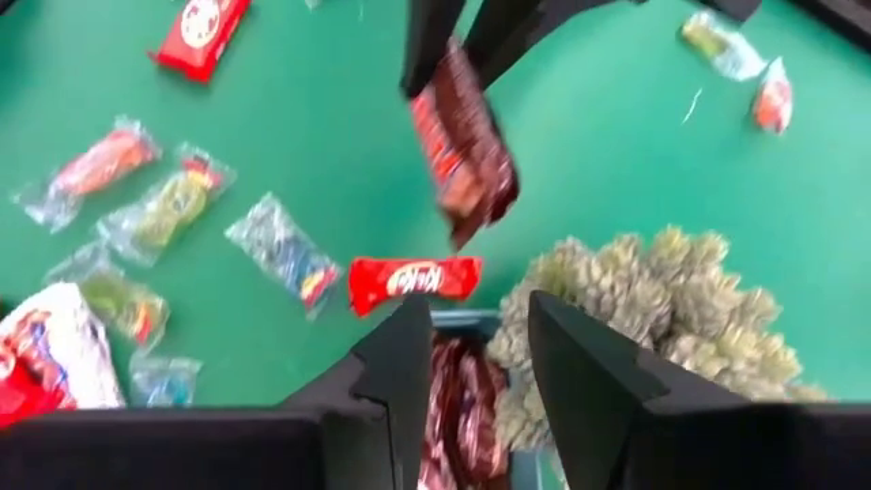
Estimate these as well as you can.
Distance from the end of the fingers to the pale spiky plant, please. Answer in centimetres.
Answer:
Close to 12.2 cm.
